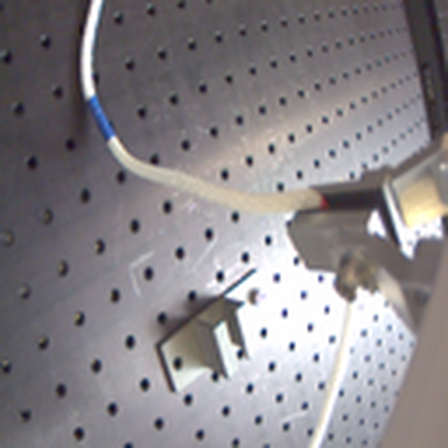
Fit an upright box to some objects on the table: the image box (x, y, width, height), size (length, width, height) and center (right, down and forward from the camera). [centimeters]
- gray metal bracket: [158, 273, 101, 119]; [8.4, 4.5, 2.9]; [0.3, 6.3, 24.5] cm

